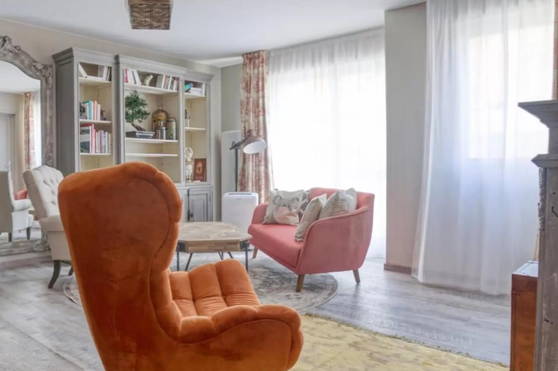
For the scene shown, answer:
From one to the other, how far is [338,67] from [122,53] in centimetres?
262

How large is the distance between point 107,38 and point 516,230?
4496 millimetres

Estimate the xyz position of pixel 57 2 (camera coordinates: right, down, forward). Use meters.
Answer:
(-2.01, -1.66, 3.73)

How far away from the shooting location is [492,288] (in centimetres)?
376

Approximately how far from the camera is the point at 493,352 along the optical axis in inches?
100

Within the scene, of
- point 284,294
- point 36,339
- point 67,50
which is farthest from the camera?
point 67,50

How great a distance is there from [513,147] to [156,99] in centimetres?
417

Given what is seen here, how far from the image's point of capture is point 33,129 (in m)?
4.47

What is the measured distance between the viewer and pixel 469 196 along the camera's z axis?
3.88 metres

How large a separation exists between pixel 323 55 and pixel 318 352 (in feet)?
12.5

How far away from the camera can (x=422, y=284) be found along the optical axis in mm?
3985

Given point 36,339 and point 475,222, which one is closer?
point 36,339

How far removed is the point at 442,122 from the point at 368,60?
4.52ft

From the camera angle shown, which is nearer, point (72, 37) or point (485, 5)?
point (485, 5)

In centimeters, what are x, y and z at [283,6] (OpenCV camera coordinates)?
(2, -167, 412)

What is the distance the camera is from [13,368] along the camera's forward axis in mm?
2069

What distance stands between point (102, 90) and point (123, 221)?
4.35 metres

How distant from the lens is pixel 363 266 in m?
4.63

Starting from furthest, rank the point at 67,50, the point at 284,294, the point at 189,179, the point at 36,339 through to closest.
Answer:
1. the point at 189,179
2. the point at 67,50
3. the point at 284,294
4. the point at 36,339

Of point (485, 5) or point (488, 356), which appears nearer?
point (488, 356)

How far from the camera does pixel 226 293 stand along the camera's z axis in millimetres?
1918

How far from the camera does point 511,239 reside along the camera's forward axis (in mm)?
3707

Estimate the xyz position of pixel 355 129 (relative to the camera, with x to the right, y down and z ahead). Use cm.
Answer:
(82, -63, 510)
